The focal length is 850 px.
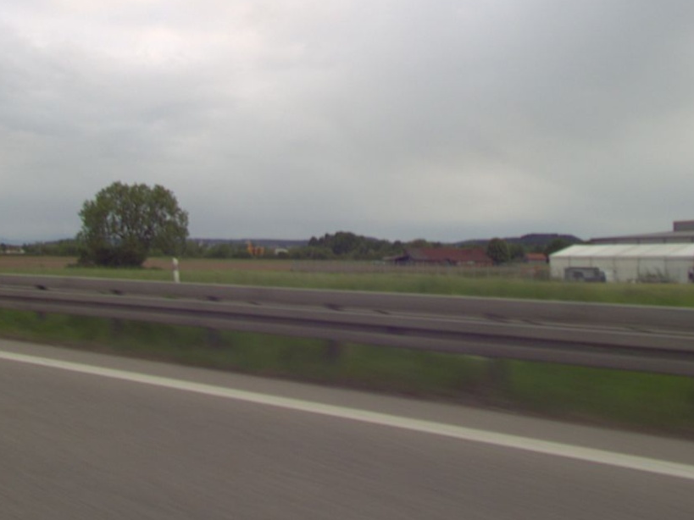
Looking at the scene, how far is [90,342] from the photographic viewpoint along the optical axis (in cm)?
1191

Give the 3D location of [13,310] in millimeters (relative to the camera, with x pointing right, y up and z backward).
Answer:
(-5172, -755, -12878)

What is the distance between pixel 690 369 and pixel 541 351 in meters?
1.23

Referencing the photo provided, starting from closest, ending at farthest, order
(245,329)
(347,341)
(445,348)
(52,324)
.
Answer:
(445,348) < (347,341) < (245,329) < (52,324)

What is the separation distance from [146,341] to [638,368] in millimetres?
6543

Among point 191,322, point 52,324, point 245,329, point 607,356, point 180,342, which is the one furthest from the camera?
point 52,324

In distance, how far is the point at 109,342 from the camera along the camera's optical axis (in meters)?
11.5

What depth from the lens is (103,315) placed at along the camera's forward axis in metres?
11.4

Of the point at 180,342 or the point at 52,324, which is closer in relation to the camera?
the point at 180,342

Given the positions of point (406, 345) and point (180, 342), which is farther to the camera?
point (180, 342)

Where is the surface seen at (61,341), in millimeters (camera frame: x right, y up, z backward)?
(-4013, -1109, -11718)

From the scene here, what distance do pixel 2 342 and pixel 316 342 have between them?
5327 mm

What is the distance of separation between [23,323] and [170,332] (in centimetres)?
374

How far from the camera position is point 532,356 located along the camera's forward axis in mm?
7540

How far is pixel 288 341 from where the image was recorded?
1097 cm

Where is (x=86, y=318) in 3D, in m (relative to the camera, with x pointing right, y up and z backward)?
(-3.64, -0.79, -11.68)

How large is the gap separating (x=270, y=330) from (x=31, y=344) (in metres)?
4.25

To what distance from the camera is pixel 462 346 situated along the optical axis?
798cm

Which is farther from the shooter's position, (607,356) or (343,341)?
(343,341)

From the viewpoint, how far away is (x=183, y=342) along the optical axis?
1109 centimetres

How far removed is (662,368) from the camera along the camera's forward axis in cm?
689

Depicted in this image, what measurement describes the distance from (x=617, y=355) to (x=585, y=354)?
0.29 m

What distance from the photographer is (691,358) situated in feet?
22.1
